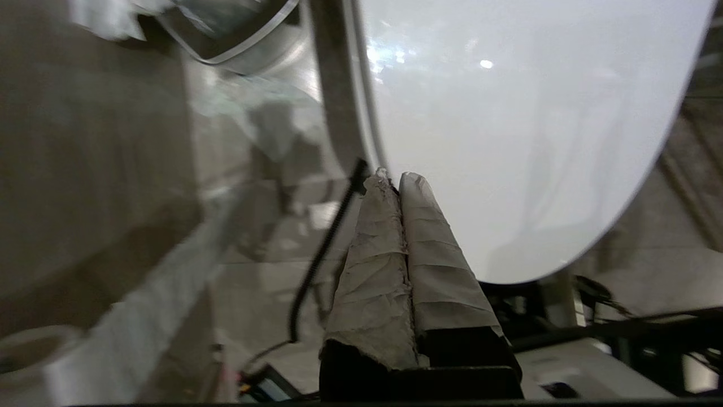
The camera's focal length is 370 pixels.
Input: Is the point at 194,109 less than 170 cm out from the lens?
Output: Yes.
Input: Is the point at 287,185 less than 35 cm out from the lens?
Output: No.
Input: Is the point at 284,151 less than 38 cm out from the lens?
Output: No.
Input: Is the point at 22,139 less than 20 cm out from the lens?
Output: No.
